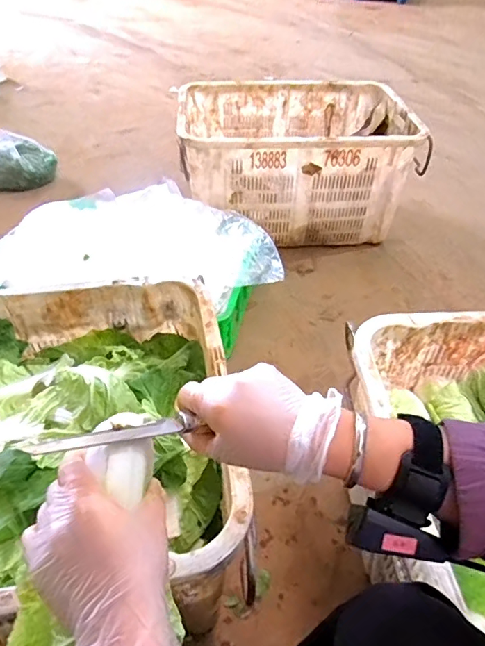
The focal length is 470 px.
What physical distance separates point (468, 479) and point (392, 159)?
3.648ft

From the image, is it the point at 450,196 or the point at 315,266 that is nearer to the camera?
the point at 315,266

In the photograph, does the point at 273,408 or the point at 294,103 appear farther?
the point at 294,103

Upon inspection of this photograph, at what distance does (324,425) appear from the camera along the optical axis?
1.125 ft

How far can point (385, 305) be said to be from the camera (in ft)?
4.19

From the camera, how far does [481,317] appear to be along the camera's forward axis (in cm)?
72.2

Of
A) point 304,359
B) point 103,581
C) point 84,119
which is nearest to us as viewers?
point 103,581

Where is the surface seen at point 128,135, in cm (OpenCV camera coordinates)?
(-49.5, -81.9, 205.6)

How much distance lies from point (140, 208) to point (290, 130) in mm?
677

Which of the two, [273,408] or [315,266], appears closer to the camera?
[273,408]

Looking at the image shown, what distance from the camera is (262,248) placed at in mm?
1205

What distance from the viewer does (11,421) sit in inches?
24.97

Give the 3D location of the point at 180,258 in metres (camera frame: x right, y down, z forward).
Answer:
(-0.156, -0.163, 1.186)

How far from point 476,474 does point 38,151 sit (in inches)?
69.86

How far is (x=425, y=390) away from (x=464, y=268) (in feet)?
2.78

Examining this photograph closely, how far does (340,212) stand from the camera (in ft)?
4.51

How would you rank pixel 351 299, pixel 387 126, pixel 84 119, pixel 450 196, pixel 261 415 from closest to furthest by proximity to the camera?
pixel 261 415, pixel 351 299, pixel 387 126, pixel 450 196, pixel 84 119

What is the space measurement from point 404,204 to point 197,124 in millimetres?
775

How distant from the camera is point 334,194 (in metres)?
1.33

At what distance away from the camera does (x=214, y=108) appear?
1.54 m

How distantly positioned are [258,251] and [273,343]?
9.16 inches

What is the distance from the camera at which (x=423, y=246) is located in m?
1.48

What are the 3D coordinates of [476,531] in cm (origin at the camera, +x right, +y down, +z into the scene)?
(15.8, 14.1, 32.0)
